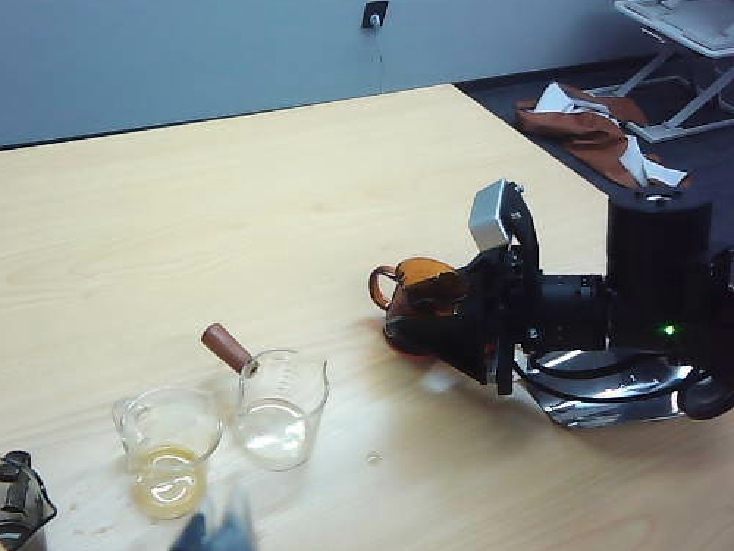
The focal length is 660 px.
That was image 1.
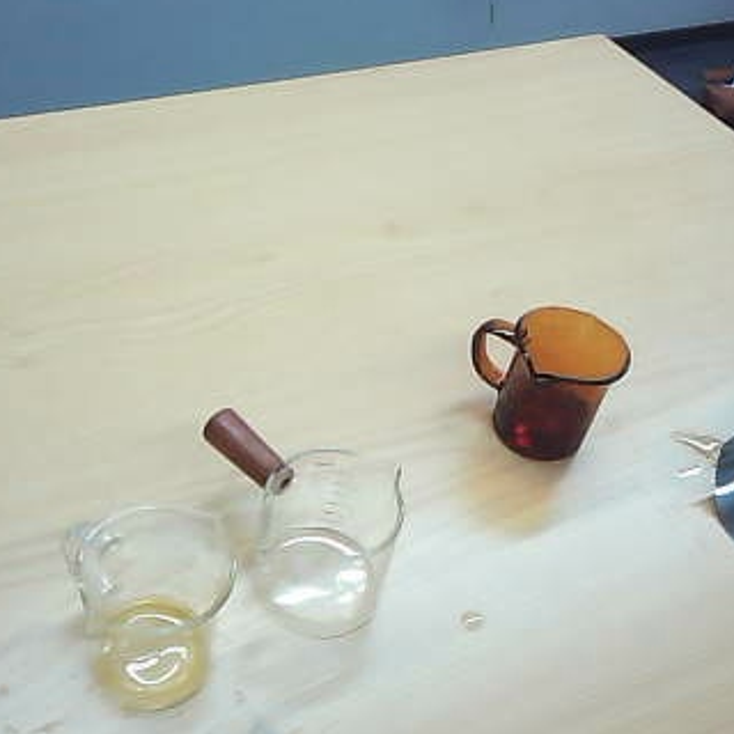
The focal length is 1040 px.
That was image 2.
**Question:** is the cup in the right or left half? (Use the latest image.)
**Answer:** Right

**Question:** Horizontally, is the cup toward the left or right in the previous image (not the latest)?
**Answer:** Left

